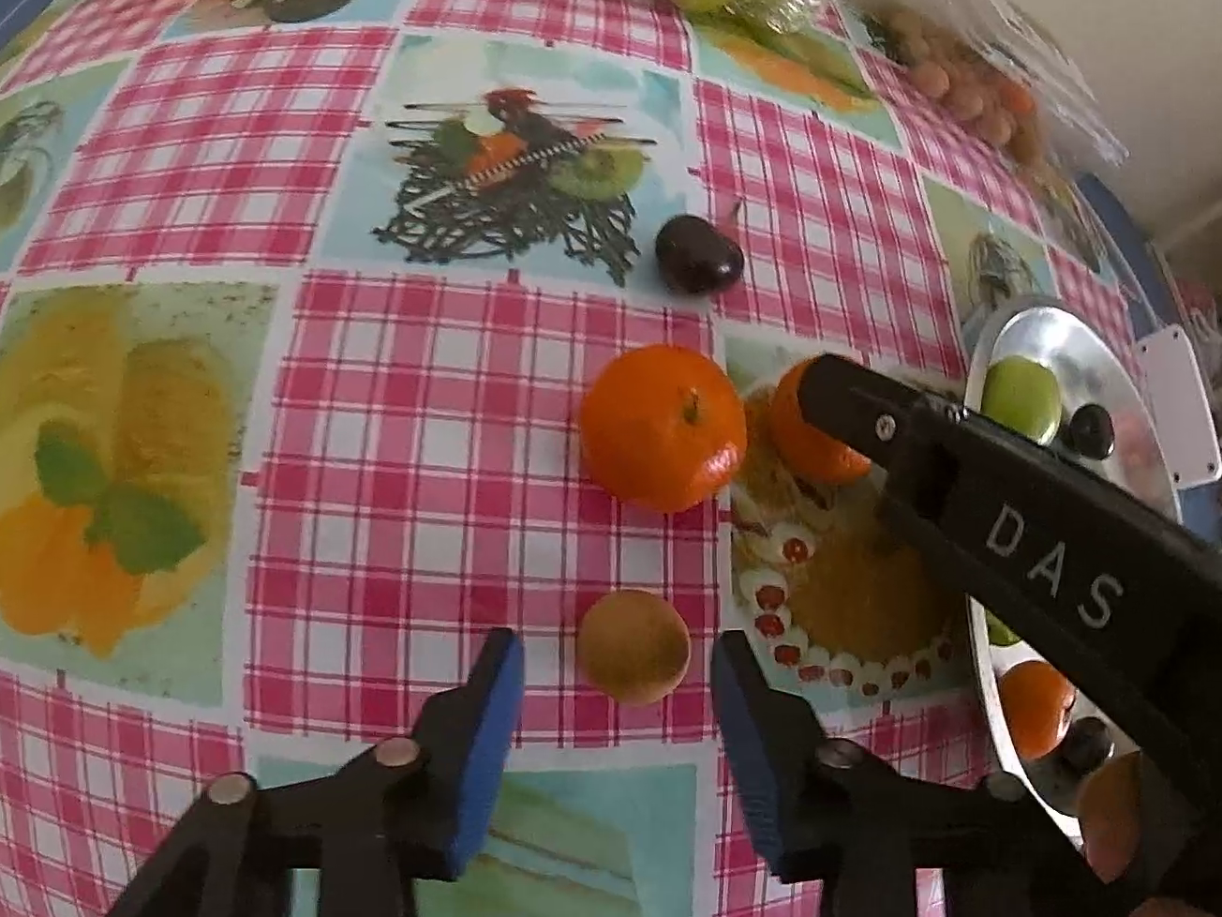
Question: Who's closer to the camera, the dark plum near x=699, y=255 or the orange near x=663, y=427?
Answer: orange

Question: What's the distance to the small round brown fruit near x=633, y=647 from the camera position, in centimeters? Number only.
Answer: 12.5

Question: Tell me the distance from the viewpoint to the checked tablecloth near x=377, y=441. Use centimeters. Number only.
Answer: 13.8

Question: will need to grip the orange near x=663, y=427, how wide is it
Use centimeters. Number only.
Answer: 3.9

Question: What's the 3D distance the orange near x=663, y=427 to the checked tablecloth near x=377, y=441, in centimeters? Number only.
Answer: 7.2

